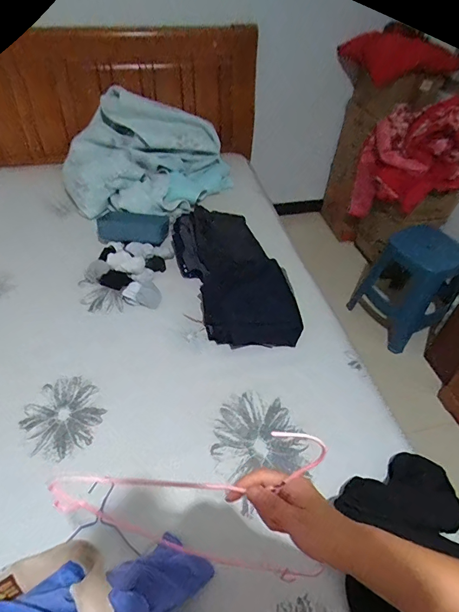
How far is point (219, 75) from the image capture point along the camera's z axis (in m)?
1.673

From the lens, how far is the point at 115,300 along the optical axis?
1297 millimetres

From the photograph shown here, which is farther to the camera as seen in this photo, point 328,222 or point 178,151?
point 328,222

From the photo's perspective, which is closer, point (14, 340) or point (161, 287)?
point (14, 340)

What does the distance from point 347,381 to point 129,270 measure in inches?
31.28

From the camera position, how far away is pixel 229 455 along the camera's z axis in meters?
0.949

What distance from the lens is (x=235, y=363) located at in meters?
1.144

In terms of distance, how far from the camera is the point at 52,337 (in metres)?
1.197

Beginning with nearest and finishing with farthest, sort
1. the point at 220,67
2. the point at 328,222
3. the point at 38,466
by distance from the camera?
the point at 38,466
the point at 220,67
the point at 328,222

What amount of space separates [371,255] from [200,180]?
1128 mm

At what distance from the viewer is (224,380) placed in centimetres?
112.6

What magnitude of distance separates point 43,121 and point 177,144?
66.2cm

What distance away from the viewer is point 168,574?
28.37 inches

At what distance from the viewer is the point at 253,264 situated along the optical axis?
1349mm

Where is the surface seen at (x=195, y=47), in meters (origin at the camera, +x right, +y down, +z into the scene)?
(-0.142, -1.065, 1.595)

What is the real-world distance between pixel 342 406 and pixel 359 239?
1.387 meters

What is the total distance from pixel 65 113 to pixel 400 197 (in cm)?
156.4

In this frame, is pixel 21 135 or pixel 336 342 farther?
pixel 21 135

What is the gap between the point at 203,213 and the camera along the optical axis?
1476 mm

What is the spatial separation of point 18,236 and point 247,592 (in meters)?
1.381

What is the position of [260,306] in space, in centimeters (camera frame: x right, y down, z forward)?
(9.8, 0.1, 122.5)

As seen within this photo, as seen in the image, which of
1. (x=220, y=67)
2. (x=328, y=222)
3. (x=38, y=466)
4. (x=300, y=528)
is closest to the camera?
(x=300, y=528)

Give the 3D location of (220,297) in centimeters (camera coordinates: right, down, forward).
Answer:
(-2.9, -2.9, 127.1)
